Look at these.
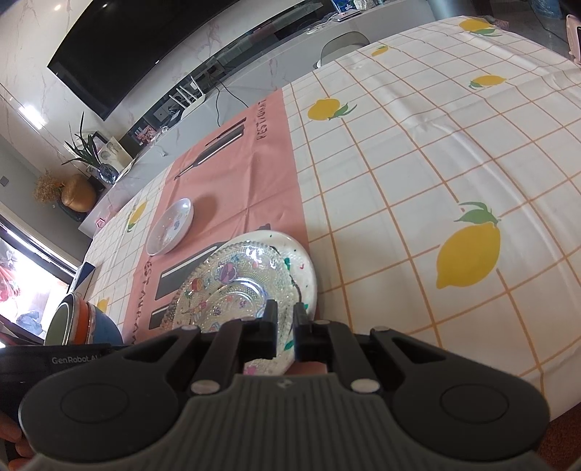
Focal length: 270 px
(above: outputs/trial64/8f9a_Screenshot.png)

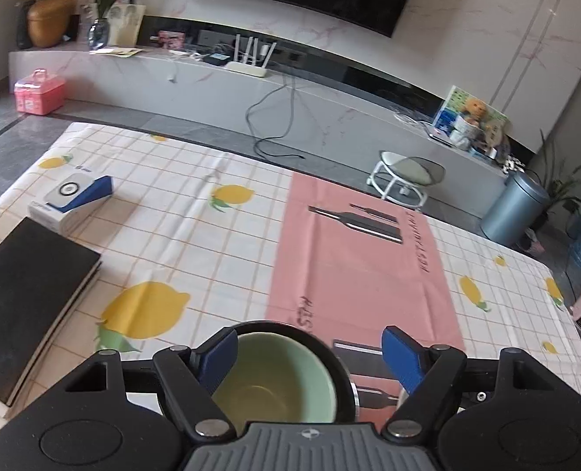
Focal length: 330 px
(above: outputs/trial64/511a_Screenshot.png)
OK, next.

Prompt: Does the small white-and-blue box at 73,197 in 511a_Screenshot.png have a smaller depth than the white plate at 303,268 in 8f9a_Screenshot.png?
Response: no

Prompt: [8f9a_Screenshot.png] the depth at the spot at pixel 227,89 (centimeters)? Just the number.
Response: 126.2

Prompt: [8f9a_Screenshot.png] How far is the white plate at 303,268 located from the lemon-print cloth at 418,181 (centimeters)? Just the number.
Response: 10.9

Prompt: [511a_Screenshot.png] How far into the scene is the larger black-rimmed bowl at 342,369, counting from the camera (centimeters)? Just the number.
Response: 23.4

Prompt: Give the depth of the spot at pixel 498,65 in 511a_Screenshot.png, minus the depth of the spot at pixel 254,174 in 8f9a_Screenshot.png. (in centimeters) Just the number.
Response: 99.4

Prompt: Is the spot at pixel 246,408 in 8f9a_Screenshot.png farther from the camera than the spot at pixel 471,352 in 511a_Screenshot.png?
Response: no

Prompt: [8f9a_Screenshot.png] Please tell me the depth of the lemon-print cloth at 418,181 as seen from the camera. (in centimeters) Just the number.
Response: 18.6

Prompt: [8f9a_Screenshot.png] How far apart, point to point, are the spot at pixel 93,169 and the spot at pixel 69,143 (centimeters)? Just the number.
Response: 31.7

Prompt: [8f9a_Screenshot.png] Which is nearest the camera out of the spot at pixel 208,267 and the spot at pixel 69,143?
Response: spot at pixel 208,267

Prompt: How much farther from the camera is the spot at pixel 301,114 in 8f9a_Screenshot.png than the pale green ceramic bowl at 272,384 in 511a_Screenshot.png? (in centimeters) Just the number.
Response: 10.4

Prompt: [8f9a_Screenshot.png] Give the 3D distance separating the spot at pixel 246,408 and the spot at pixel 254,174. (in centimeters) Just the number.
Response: 29.9

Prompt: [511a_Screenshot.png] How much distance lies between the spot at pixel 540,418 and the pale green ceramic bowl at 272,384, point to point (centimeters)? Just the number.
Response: 22.2

